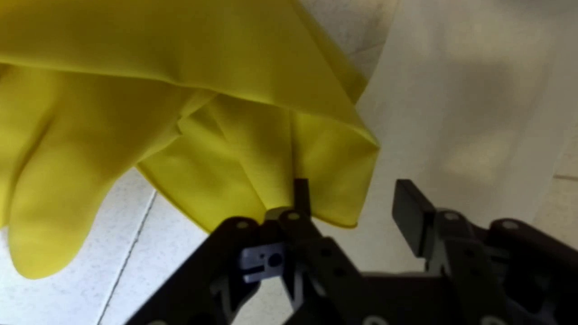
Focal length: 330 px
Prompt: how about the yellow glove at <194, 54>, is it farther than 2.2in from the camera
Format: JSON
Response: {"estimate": true}

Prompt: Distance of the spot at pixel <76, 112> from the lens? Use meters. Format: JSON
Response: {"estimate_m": 0.126}

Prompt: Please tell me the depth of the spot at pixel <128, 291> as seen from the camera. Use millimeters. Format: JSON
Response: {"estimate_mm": 178}

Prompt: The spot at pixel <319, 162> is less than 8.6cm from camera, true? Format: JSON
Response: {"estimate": false}

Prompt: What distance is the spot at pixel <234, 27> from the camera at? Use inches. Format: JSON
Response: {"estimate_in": 5.3}

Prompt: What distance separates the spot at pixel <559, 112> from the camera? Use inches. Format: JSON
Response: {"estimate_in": 7.7}

